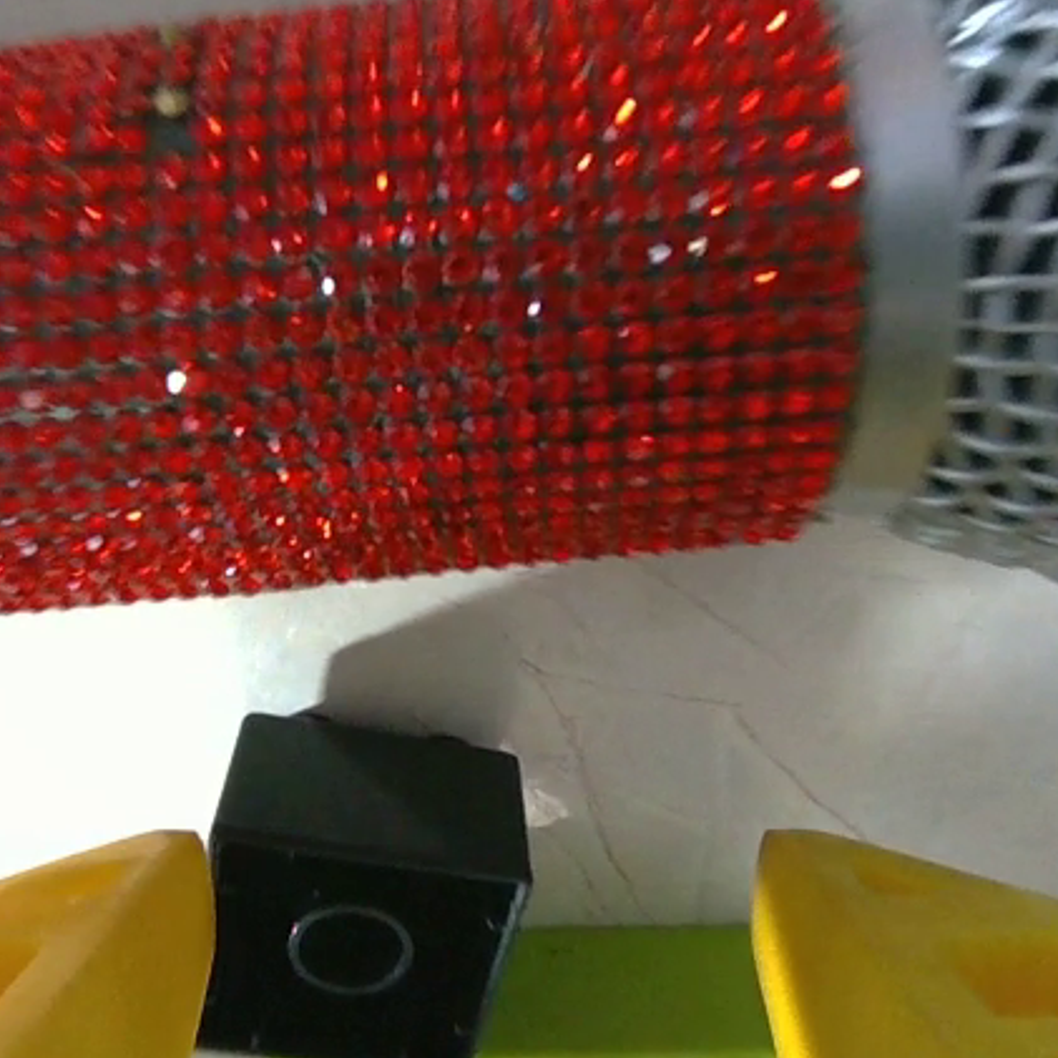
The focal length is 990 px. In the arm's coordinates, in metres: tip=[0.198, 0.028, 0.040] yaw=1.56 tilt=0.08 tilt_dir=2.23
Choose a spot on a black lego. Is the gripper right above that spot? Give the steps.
Black lego: pixel (363, 923)
Where the gripper would land: (479, 864)
Gap right in the image ≈ -0.012 m
Gap up in the image ≈ -0.006 m
Image right, in the arm's axes = (cos(yaw), sin(yaw)) = (cos(1.56), sin(1.56)) = (0.011, 1.000)
Image up, in the arm's axes = (-sin(yaw), cos(yaw)) = (-1.000, 0.011)
Move = gap right × image right + gap up × image up = -0.012 × (0.011, 1.000) + (-0.006) × (-1.000, 0.011) = (0.006, -0.012) m
Target = tip + move = (0.198, 0.028) + (0.006, -0.012) = (0.204, 0.016) m
Distance to move = √(0.006² + (-0.012)²) = 0.013 m
Lined up (within 0.02 m)? 0.013 < 0.02, so yes
